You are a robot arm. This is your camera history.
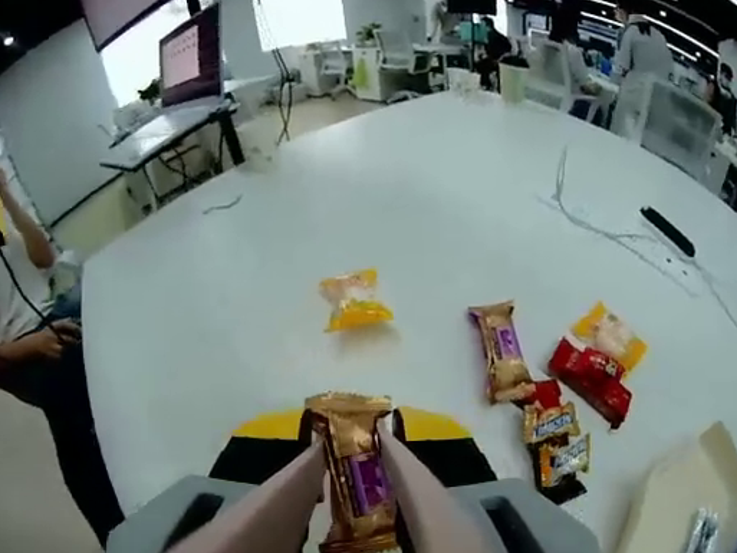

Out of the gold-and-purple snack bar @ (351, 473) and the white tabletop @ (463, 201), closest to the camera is the gold-and-purple snack bar.
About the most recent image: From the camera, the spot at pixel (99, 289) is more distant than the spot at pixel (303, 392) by 7 centimetres.
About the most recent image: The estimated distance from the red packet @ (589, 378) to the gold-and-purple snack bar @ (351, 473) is 16 centimetres.
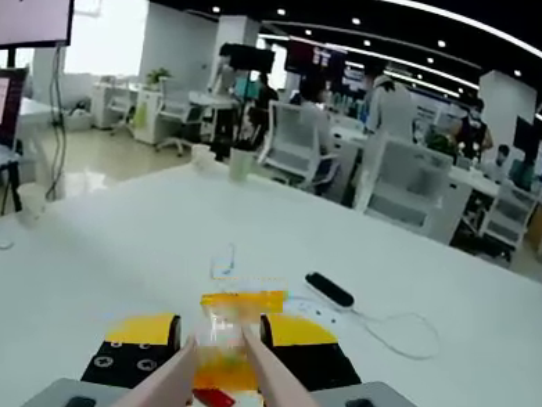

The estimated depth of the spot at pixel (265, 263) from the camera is 55 centimetres.
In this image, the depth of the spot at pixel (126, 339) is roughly 8 centimetres.
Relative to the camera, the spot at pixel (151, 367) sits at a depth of 7 centimetres.
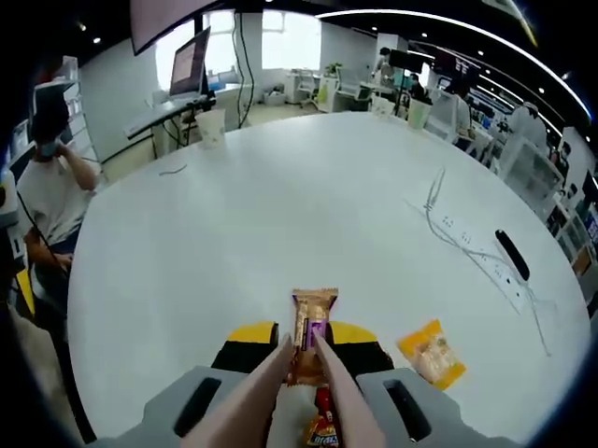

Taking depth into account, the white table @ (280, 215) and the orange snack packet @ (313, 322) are 14 centimetres apart.
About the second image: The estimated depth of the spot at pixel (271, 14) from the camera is 451 centimetres.
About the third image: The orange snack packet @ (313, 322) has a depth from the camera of 14 centimetres.
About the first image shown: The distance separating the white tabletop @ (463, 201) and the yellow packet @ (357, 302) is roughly 18 centimetres.
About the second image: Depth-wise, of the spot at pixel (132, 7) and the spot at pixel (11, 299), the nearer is the spot at pixel (11, 299).
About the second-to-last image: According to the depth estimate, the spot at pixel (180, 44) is 453 centimetres from the camera.
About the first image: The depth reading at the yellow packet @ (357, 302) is 21 centimetres.
